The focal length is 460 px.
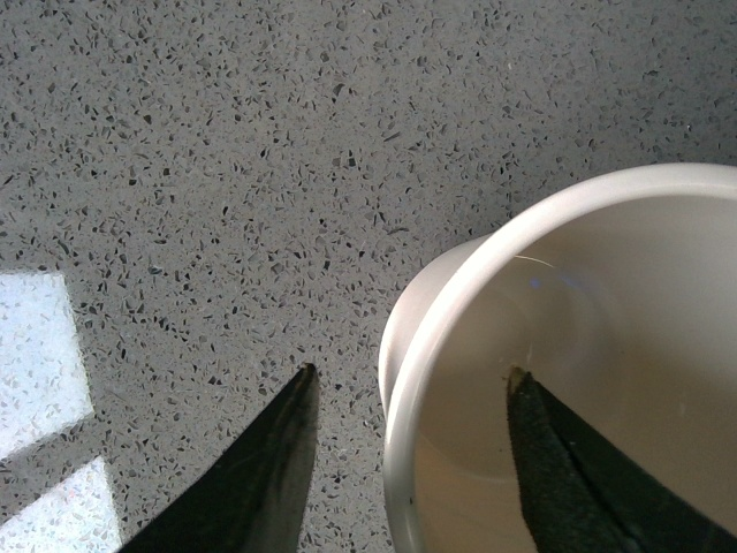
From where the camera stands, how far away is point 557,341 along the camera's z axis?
0.500ft

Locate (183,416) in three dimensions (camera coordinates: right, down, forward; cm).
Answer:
(-6.0, 4.4, 15.0)

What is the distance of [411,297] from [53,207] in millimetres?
120

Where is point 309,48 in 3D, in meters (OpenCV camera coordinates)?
(-0.019, -0.078, 0.152)

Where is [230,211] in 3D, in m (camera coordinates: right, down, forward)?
(-0.045, -0.024, 0.151)

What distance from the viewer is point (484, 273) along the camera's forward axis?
69 millimetres

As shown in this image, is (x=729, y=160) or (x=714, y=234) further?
(x=729, y=160)

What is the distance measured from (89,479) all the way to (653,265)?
0.593 feet

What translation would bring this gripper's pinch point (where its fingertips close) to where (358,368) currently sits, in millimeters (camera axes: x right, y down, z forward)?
(-12, 7, 52)

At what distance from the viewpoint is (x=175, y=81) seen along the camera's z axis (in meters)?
0.150

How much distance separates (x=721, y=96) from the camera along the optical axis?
0.159m

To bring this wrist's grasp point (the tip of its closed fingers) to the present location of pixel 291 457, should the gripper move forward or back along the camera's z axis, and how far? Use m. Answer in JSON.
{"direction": "back", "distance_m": 0.024}

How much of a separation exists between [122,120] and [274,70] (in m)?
0.052

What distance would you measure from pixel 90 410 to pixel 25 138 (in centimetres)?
9.1

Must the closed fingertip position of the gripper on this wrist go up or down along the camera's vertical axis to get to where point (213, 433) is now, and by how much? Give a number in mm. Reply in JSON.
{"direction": "down", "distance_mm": 28}

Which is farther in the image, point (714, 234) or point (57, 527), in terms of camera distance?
point (57, 527)

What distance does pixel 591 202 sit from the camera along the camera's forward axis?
2.68 inches

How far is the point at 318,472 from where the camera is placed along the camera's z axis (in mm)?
153

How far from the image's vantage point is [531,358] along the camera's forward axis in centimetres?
15.3

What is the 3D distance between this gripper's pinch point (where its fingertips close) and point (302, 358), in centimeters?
5.9

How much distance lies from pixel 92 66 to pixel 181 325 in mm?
90

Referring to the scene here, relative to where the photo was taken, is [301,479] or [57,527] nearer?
[301,479]

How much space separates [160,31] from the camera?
150mm

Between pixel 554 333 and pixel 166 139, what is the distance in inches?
5.63

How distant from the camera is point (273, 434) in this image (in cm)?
7.7
